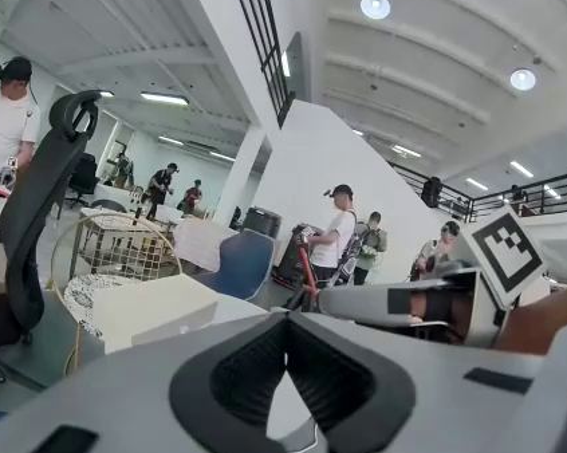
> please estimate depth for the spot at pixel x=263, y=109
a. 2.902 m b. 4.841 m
a
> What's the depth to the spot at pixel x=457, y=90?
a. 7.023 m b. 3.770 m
b
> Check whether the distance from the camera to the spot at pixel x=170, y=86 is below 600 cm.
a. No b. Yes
b
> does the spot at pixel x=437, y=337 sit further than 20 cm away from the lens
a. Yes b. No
b
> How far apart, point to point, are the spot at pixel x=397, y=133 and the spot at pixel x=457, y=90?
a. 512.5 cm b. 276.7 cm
b
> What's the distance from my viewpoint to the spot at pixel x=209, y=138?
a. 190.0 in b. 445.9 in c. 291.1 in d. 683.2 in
a
